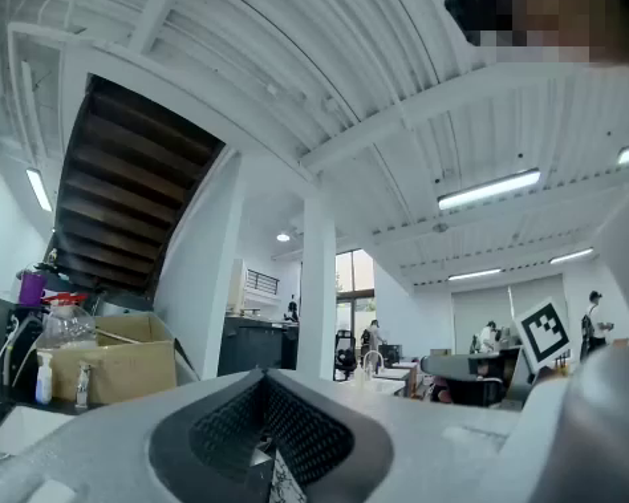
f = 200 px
Operator: Let me know the depth of point (143, 240). No need to be exact. Spell it out.
Robot: one hundred seventy-nine centimetres
Operator: Straight-line distance, point (143, 240) to point (106, 216)? No need to be exact. Spell it out.
Robot: fifty-two centimetres
Operator: Say the depth of point (181, 94). No need to be exact. Spell it out.
Robot: one hundred two centimetres
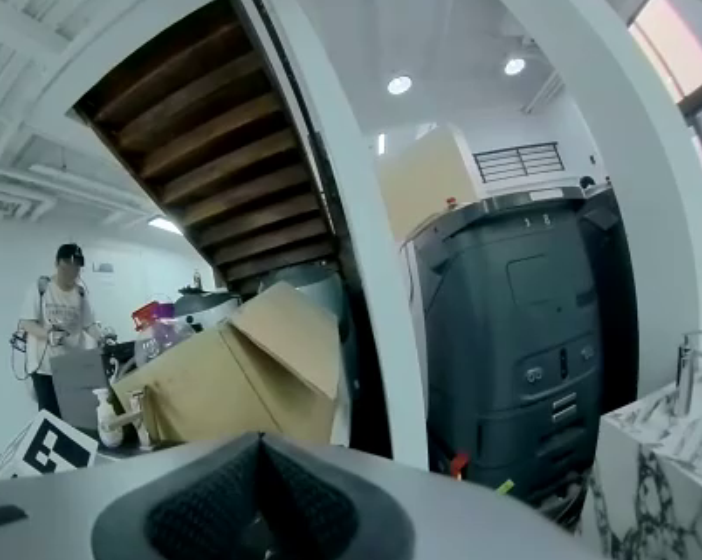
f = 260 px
Operator: Let me know the depth of point (154, 74). No need to be exact. Spell it out.
Robot: one hundred eight centimetres
Operator: Straight-line distance, point (81, 152) to point (402, 328)? No need to be exact. Spell it out.
Robot: two hundred fifty centimetres
Operator: Say the depth of point (273, 171). No need to be exact. Spell it out.
Robot: one hundred ninety-four centimetres
